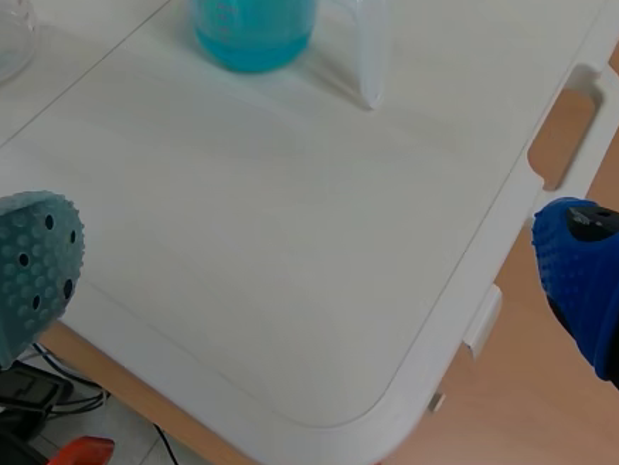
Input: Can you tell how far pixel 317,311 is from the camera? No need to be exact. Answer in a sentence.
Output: Relative to the camera, pixel 317,311 sits at a depth of 31 centimetres.
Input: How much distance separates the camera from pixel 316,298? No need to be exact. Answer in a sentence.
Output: Seen from the camera, pixel 316,298 lies at a depth of 32 centimetres.
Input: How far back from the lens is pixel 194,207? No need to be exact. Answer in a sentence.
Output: Judging by eye, pixel 194,207 is 33 centimetres from the camera.
